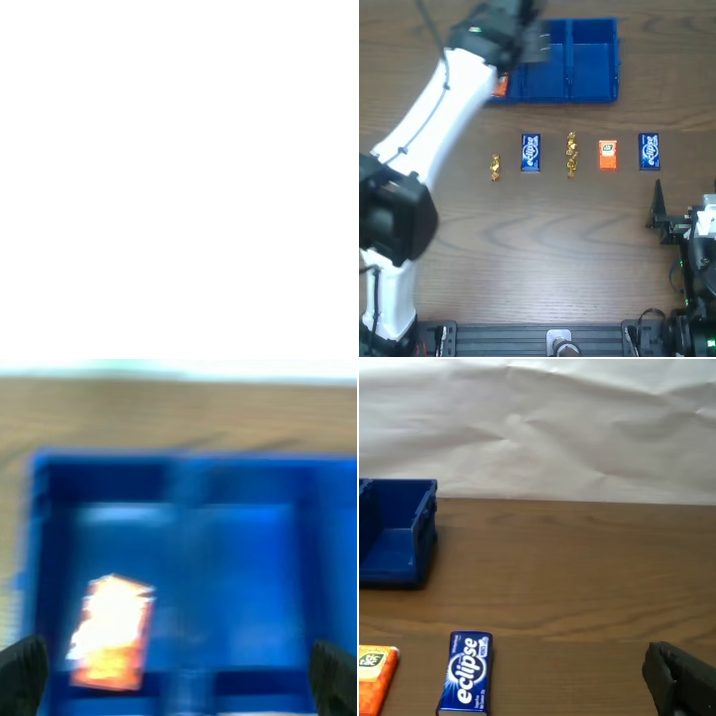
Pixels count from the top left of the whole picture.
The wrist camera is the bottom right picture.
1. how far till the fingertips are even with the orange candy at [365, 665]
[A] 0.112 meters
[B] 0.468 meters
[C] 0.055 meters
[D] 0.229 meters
A
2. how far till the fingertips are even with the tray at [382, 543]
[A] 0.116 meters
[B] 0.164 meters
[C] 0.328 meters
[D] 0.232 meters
C
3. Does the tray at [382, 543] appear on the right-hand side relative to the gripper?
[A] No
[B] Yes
A
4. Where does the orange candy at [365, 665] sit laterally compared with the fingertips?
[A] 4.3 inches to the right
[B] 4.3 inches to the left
B
